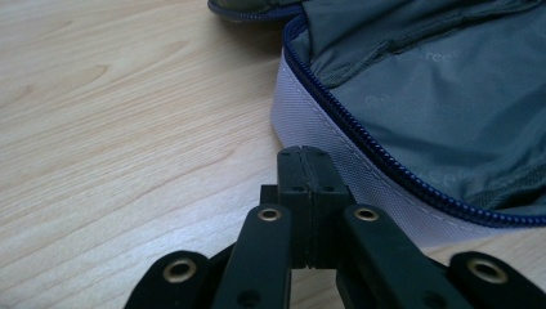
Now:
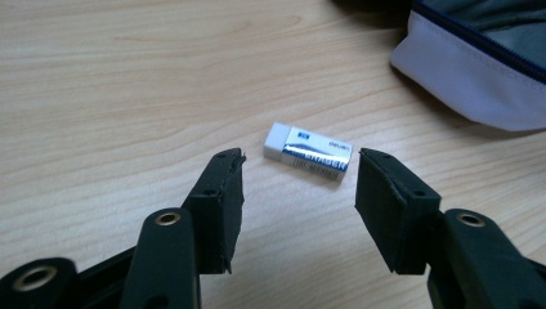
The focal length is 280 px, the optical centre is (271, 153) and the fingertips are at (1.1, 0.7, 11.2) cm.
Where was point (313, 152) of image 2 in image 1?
out of view
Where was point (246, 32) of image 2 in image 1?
[19, 105]
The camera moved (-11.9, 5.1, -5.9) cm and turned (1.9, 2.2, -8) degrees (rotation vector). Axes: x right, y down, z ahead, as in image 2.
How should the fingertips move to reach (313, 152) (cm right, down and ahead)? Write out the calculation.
Match in image 1: out of view, so can't triangulate
Depth by eye: about 13.8 cm
Right of the camera = (x - centre x) * depth / focal length = (313 - 271) * 13.8 / 280 = 2.1 cm
Down from the camera = (y - centre y) * depth / focal length = (152 - 153) * 13.8 / 280 = 0.0 cm
From the fingertips = (right, down, depth) - fingertips = (2.1, 0.0, 13.8) - (1.1, 0.7, 11.2) = (1.0, -0.7, 2.6) cm
Would the fingertips close on that exact spot? no
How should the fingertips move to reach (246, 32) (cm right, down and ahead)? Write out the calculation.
Match in image 1: (19, 105)
Lens distortion: small
With the camera's turn undone = (19, 105) rotated by (-1.9, -2.2, 8) degrees = (10, 77)
Parallax in x = 10 - 246 = -236 px
Pixels from centre = 10 - 271 = -261 px
Depth = (focal length * move right - pixels from centre * move ahead) / parallax = (280 * (-11.9) - (-261) * (-5.9)) / (-236) = (-3332 - 1539.9) / (-236) = -4871.9 / (-236) = 20.6 cm
Right of the camera = (x - centre x) * depth / focal length = (246 - 271) * 20.6 / 280 = -1.8 cm
Down from the camera = (y - centre y) * depth / focal length = (32 - 153) * 20.6 / 280 = -8.9 cm
From the fingertips = (right, down, depth) - fingertips = (-1.8, -8.9, 20.6) - (1.1, 0.7, 11.2) = (-2.9, -9.6, 9.4) cm
Would the fingertips close on that exact spot? no
